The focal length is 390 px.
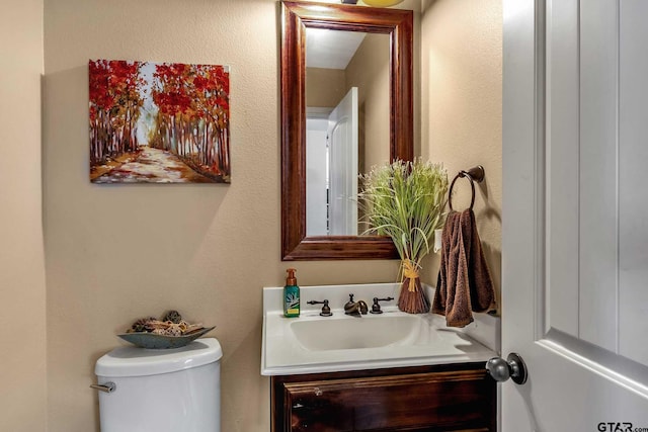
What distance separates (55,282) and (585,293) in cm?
173

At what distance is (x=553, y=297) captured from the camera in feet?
2.18

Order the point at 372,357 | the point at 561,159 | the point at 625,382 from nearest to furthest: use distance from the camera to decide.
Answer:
the point at 625,382 < the point at 561,159 < the point at 372,357

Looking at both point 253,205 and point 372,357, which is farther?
point 253,205

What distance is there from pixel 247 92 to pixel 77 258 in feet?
3.11

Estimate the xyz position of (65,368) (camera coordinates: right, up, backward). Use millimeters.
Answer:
(-1018, -601, -1517)

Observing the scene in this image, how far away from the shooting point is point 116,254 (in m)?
1.54

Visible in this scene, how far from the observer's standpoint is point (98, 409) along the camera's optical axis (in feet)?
5.03

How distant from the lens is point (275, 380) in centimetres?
103

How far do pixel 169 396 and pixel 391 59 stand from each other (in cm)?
160

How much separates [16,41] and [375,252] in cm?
154

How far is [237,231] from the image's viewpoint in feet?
5.27

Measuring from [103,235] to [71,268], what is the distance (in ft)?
0.58

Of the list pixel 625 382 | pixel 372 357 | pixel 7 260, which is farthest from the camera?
pixel 7 260

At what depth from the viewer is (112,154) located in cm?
152

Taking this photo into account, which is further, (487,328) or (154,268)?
(154,268)

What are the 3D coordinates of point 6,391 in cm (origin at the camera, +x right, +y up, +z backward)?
(-105, -58, -128)

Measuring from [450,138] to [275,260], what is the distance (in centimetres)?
85

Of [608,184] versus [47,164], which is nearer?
[608,184]

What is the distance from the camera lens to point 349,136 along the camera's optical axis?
1633mm

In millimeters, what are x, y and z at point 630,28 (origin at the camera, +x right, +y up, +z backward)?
(416, 255, -524)

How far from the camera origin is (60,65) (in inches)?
59.2

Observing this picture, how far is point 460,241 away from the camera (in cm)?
114
